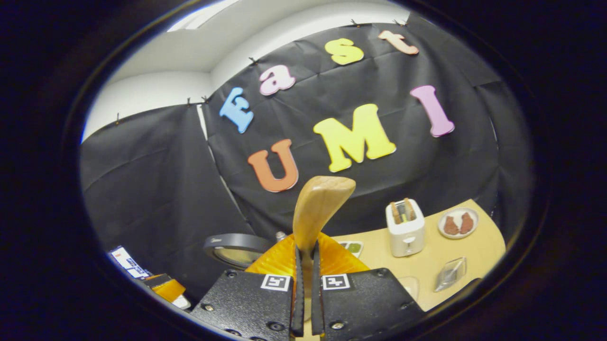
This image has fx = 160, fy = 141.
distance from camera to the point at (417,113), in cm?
About 53.7 centimeters
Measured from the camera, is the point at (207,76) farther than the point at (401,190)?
Yep
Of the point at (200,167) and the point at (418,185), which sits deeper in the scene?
The point at (200,167)
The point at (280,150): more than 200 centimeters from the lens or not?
Nope
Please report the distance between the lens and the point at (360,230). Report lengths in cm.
About 76.4 centimeters
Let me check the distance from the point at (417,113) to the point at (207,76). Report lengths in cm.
About 212.5 centimeters
